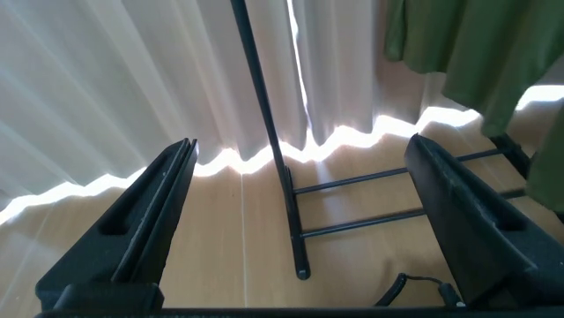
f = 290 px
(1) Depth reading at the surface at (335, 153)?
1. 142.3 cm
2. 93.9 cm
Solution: 2. 93.9 cm
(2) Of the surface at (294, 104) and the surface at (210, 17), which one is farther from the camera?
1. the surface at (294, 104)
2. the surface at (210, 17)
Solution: 1. the surface at (294, 104)
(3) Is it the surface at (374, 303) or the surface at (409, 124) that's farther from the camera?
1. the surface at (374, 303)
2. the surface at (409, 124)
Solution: 2. the surface at (409, 124)
